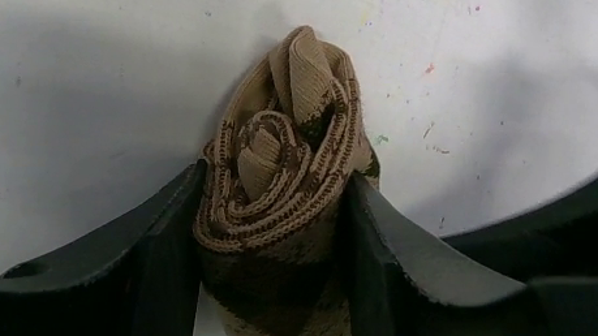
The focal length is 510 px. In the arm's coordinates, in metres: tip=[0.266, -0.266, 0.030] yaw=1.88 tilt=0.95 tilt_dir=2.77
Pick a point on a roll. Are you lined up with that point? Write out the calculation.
Roll: pixel (279, 154)
Going straight down, the gripper lands at: (234, 162)
Error right in the picture ≈ -0.006 m (measured in the arm's xy plane; from this camera angle, the point appears right of the landing spot)
Error up in the picture ≈ 0.010 m
Picture right, in the arm's axes = (cos(yaw), sin(yaw)) = (cos(1.88), sin(1.88)) = (-0.304, 0.953)
Picture up, in the arm's axes = (-sin(yaw), cos(yaw)) = (-0.953, -0.304)
Move = error right × picture right + error up × picture up = -0.006 × (-0.304, 0.953) + 0.010 × (-0.953, -0.304) = (-0.008, -0.009) m
New position = tip + move = (0.266, -0.266) + (-0.008, -0.009) = (0.258, -0.275) m
Distance to move = √((-0.008)² + (-0.009)²) = 0.012 m
Lined up (within 0.02 m)? 0.012 < 0.02, so yes
